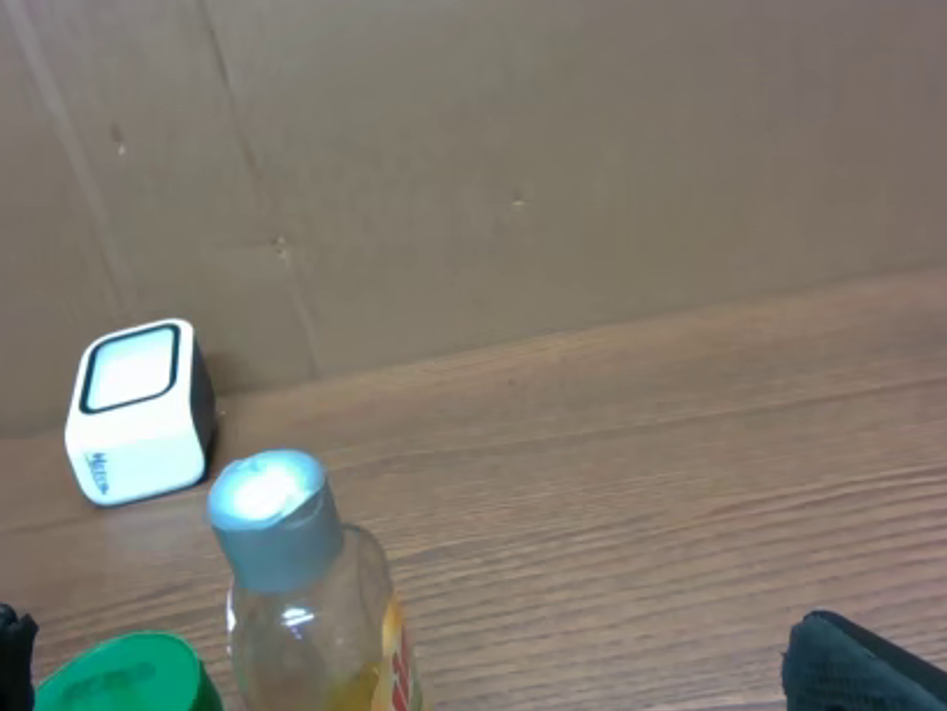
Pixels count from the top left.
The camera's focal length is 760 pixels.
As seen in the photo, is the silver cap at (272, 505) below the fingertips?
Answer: No.
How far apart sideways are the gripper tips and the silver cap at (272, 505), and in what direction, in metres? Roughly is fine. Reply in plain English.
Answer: With respect to the gripper tips, the lateral displacement of the silver cap at (272, 505) is 0.04 metres left.
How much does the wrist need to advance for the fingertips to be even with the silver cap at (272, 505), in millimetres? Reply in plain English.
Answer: Along where the gripper points, the separation between its tips and the silver cap at (272, 505) is 81 millimetres.
